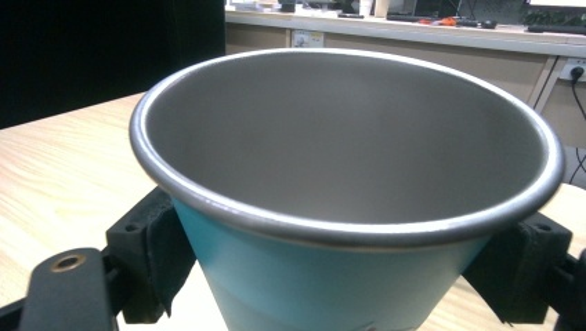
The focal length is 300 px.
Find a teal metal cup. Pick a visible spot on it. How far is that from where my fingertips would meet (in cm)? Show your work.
Where the fingertips would meet: pixel (316, 182), depth: about 11.2 cm
Teal metal cup: pixel (347, 162), depth: about 11.7 cm
Ahead = object depth - fingertip depth = 11.7 - 11.2 = 0.5 cm
Right of the fingertips: about 1.3 cm
Down from the fingertips: about -0.8 cm
Straight-line distance = sqrt(ahead^2 + right^2 + down^2) = sqrt(0.5^2 + 1.3^2 + (-0.8)^2) = 1.6 cm
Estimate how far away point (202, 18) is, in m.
1.27
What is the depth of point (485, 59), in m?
1.29
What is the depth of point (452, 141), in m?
0.09
